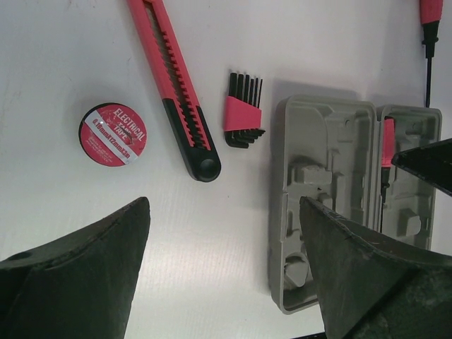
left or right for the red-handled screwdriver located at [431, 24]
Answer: right
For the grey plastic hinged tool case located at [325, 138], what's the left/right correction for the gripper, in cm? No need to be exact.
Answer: right by 10 cm
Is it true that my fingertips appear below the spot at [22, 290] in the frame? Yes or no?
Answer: no
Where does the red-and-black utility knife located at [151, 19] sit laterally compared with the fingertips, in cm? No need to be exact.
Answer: left by 5 cm
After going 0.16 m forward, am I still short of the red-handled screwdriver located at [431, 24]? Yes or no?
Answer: yes
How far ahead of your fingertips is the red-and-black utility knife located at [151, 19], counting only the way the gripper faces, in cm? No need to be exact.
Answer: ~12 cm
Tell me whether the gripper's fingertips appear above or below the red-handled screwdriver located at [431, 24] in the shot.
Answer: below
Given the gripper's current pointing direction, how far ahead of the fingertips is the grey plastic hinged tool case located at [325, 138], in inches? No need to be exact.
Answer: ~5 in
